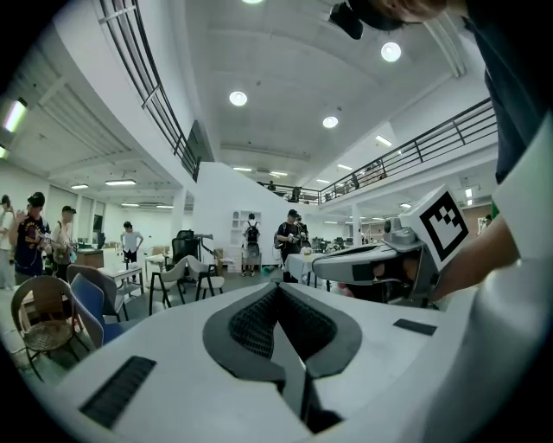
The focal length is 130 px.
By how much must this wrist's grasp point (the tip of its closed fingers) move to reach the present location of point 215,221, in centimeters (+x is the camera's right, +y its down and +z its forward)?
(-201.8, 4.9, 399.7)

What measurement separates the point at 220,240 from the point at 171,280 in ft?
9.384

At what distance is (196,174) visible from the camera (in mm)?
4248

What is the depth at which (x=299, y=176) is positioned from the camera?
977.8 centimetres

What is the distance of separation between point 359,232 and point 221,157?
8750 mm

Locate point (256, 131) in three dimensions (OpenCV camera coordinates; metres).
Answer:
(-0.988, -4.289, 5.732)

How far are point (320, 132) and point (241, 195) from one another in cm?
482.0

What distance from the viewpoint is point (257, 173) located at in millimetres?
9368

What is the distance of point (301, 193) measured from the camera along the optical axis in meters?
7.263

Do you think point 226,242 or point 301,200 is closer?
point 226,242

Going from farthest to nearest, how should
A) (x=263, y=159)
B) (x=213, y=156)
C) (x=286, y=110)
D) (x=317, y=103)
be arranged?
(x=263, y=159)
(x=213, y=156)
(x=286, y=110)
(x=317, y=103)

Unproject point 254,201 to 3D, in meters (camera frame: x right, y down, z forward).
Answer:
(-0.773, -0.598, 4.576)

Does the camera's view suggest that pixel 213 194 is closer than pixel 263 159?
Yes

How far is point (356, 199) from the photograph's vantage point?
4695mm

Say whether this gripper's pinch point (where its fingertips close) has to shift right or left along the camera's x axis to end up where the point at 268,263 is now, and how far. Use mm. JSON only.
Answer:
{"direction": "left", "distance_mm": 288}

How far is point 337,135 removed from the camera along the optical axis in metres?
5.368

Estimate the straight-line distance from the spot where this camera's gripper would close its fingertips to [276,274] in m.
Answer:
3.860

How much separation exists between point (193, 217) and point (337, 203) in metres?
5.881

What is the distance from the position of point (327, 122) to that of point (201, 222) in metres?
5.648

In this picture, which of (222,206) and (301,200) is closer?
(222,206)

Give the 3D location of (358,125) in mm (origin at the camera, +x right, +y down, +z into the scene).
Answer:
(3538, -4022, 4407)

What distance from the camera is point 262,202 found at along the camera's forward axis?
15.286 ft

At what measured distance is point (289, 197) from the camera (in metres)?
7.216

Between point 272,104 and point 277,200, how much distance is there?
390.6cm

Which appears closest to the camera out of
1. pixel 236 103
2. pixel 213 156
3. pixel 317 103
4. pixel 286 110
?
pixel 236 103

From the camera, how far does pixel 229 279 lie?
2982mm

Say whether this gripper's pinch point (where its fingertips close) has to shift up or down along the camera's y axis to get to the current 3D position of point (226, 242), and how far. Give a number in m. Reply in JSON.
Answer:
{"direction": "down", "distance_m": 0.752}
